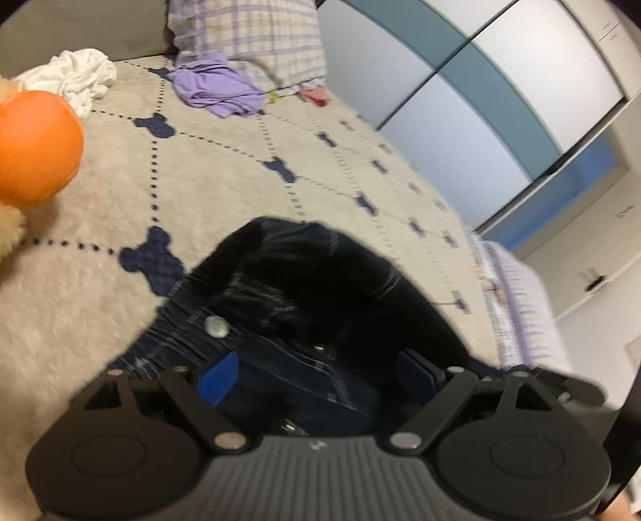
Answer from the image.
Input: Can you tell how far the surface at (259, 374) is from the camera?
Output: The camera is 209 mm from the surface at (259, 374).
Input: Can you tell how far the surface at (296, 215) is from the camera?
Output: The camera is 384 mm from the surface at (296, 215).
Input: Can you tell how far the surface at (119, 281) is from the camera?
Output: The camera is 184 mm from the surface at (119, 281).
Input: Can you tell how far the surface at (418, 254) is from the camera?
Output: The camera is 597 mm from the surface at (418, 254).
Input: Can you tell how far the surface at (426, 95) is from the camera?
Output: The camera is 1285 mm from the surface at (426, 95).
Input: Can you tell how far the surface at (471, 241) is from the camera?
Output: The camera is 1064 mm from the surface at (471, 241).
